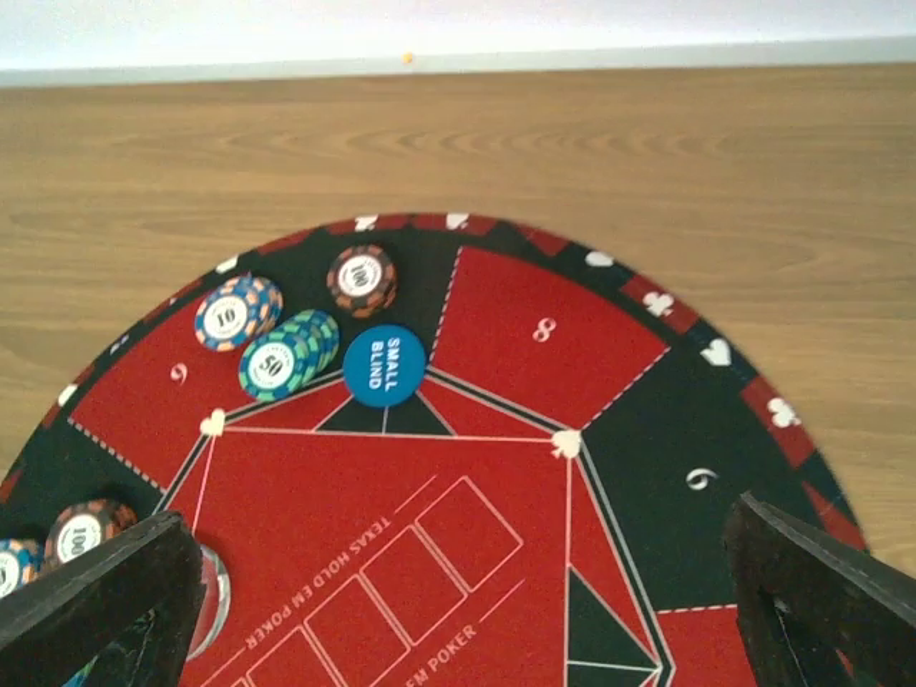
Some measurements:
Is the blue chip at <387, 358> within a radius of 0.1 metres around the gripper fingertips?
Answer: no
